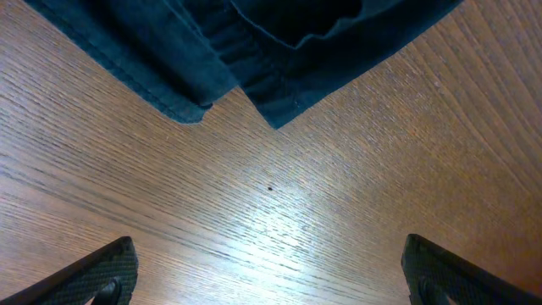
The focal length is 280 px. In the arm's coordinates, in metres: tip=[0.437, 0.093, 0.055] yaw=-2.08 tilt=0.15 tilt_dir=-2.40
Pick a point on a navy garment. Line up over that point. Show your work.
Navy garment: at (185, 49)
Spot straight below the gripper: (253, 158)
Error right in the image ≈ -0.024 m
Error up in the image ≈ 0.061 m
Image right, in the arm's axes = (cos(yaw), sin(yaw)) = (cos(-2.08), sin(-2.08)) = (-0.487, -0.873)
Image up, in the arm's axes = (-sin(yaw), cos(yaw)) = (0.873, -0.487)
Move = error right × image right + error up × image up = -0.024 × (-0.487, -0.873) + 0.061 × (0.873, -0.487) = (0.065, -0.009) m
Target = tip + move = (0.437, 0.093) + (0.065, -0.009) = (0.502, 0.084) m
Distance to move = √(0.065² + (-0.009)²) = 0.066 m
Lined up before moving (within 0.02 m)? 0.066 ≥ 0.02, so no
